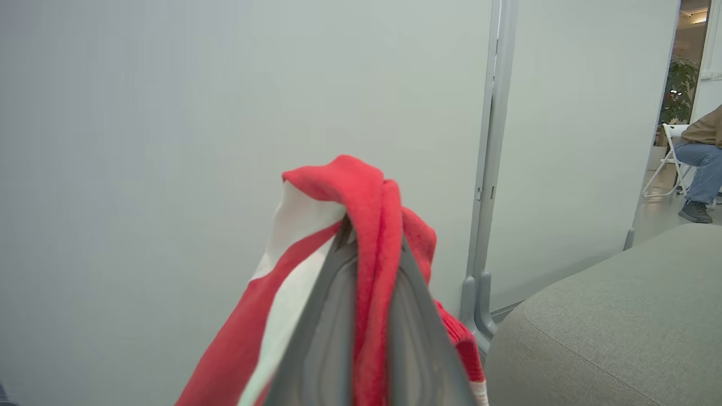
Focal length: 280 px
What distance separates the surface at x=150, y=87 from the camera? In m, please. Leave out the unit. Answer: 0.382
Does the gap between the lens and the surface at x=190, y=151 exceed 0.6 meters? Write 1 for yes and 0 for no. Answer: 0
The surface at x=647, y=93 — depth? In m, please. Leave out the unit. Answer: 1.000
